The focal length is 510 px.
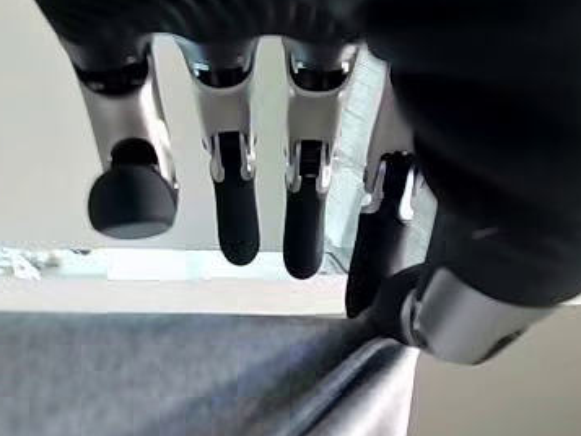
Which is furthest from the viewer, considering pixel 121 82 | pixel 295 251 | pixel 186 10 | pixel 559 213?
pixel 295 251

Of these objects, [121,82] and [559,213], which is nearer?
[559,213]

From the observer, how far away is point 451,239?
0.079 m

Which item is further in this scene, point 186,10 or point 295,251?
point 295,251

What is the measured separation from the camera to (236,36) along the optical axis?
0.098 m

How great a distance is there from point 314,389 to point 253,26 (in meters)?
0.069

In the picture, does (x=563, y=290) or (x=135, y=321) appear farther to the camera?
(x=135, y=321)

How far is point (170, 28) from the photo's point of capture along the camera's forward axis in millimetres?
87

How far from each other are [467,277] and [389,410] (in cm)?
3.8

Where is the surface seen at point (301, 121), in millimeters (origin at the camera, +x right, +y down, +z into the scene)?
(3, -26, 144)

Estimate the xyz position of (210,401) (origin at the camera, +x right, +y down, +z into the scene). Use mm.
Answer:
(-17, 38, 103)

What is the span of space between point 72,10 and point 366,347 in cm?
8.2

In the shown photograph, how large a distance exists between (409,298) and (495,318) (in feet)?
0.070

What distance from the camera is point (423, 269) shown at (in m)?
0.094

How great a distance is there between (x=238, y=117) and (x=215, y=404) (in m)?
0.081

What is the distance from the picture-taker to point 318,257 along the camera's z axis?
0.178 meters

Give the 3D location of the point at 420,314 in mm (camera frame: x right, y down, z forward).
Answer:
(25, 19, 97)

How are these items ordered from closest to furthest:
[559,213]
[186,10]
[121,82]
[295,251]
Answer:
[559,213], [186,10], [121,82], [295,251]

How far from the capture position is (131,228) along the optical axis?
132mm

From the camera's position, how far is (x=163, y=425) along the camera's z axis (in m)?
0.100

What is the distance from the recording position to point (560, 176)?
0.191 feet

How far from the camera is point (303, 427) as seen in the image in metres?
0.097

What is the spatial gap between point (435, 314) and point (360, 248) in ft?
0.143
